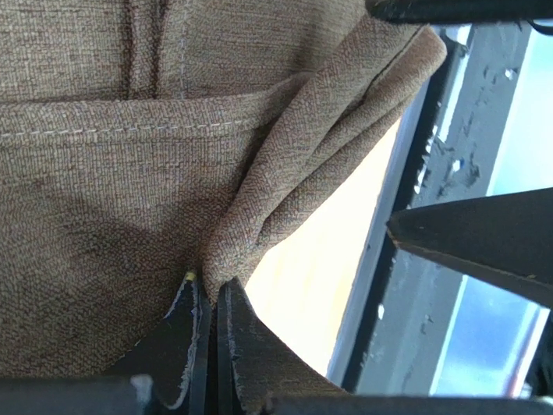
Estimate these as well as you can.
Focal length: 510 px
In the real scene, the spot at pixel 21,18 and the spot at pixel 92,193 are separated by 4.2cm, point to point.
The Euclidean distance from the spot at pixel 508,136 to the spot at pixel 86,271 measures 35.9cm.
Subtracting the depth of the spot at pixel 92,193 from that of the spot at pixel 508,136 gives 27.8cm.
Of the spot at pixel 21,18 and the spot at pixel 486,164, the camera is farther from the spot at pixel 486,164.
The spot at pixel 86,271 is at a depth of 12.4cm.
From where the picture was taken, the spot at pixel 9,369 is about 11.0cm away.
The camera is separated from the spot at pixel 480,377 by 49.1cm.
